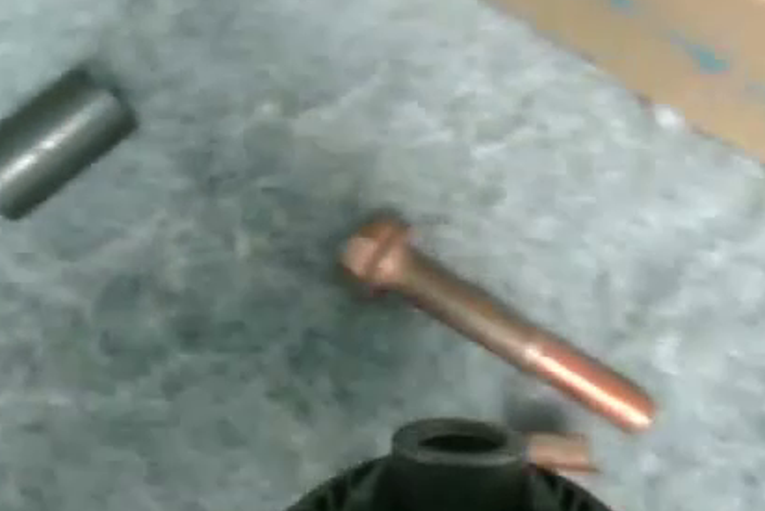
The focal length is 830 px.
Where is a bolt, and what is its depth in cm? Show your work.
Position in the image: (379, 257)
Endpoints: (355, 233), (636, 430)
Size in pixels = √((636 − 355)² + (430 − 233)²) = 343 px
Real size ≈ 7.2 cm
Distance = focal length × real size / size in pixels = 830 × 7.2 / 343 = 17.4 cm
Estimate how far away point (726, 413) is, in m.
0.184
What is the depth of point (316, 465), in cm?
17.7
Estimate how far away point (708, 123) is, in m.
0.194
